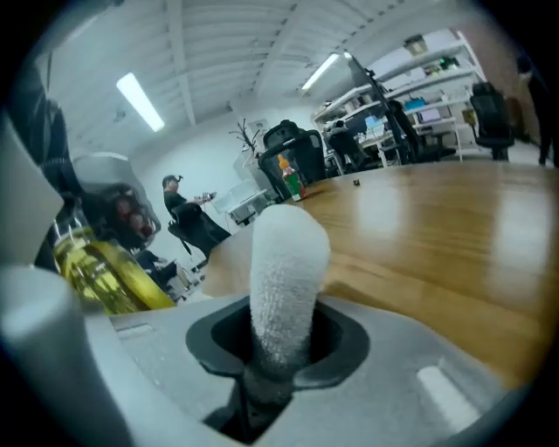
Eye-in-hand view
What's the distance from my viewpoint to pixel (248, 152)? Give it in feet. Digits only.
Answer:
6.5
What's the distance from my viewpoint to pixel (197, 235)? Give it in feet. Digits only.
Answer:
3.7
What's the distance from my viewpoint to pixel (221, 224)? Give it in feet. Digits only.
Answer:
8.3
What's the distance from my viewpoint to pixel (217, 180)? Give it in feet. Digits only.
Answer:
7.8
